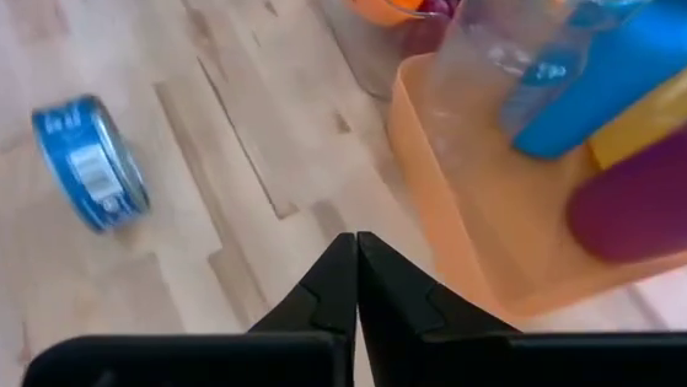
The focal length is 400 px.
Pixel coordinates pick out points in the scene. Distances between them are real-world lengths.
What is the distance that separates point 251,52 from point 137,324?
0.795 feet

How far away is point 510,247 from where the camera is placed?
0.317 m

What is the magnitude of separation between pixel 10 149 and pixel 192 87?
14.5 cm

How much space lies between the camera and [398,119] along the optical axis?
29.8 centimetres

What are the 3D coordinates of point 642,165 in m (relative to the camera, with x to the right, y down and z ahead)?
(0.196, -0.019, 0.270)

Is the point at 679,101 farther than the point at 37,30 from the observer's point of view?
No

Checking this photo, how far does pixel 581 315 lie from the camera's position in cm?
30.3

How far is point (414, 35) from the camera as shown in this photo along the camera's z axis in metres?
0.375

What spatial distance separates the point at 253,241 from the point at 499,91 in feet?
0.622

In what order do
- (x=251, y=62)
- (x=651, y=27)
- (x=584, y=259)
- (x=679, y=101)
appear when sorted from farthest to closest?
(x=251, y=62) > (x=584, y=259) > (x=679, y=101) > (x=651, y=27)

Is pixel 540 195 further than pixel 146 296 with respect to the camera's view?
Yes

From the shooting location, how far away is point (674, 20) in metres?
0.223

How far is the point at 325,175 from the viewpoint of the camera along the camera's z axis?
1.049 ft

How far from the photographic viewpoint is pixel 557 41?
0.634ft

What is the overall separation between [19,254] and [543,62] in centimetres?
34.8

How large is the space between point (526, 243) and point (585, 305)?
59 mm

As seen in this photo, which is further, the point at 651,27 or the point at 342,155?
the point at 342,155

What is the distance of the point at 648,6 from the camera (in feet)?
0.746

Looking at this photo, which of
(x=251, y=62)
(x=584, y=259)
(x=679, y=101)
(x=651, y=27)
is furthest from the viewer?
(x=251, y=62)

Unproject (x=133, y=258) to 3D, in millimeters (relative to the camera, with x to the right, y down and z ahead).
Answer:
(-149, 46, 274)

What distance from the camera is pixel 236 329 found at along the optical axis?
0.875ft

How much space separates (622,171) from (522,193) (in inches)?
2.78

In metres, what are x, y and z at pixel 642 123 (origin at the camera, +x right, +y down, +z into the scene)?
(0.210, -0.049, 0.289)
